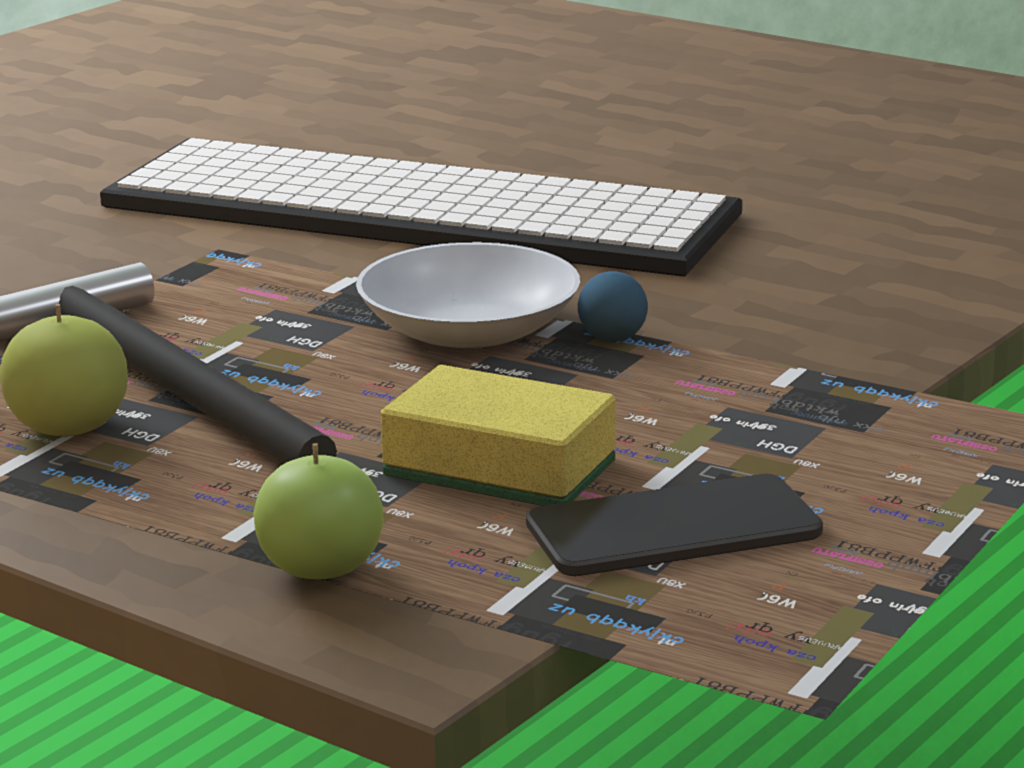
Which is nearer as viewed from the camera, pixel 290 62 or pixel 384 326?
pixel 384 326

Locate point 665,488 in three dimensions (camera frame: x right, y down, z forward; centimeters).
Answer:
(8.0, 5.5, 128.5)

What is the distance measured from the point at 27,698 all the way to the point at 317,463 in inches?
62.83

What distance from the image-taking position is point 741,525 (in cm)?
124.4

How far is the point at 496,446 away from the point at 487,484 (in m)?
0.025

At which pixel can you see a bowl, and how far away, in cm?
(468, 292), 155.5 cm

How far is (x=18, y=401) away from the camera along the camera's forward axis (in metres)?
1.349

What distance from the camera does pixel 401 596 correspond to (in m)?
1.196

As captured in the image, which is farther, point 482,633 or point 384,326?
point 384,326

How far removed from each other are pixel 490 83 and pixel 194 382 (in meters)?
0.695

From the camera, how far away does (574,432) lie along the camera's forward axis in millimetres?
1279

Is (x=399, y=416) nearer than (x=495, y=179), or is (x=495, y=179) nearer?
(x=399, y=416)

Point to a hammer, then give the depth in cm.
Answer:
(165, 358), 142.0 cm

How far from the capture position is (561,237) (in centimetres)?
162.9

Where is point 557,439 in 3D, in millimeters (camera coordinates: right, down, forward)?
(24, 29, 1269)

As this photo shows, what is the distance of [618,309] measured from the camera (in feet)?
4.823

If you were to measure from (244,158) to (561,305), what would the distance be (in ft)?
1.321

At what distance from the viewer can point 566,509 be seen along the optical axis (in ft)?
4.145

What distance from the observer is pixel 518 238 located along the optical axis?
163.2 centimetres
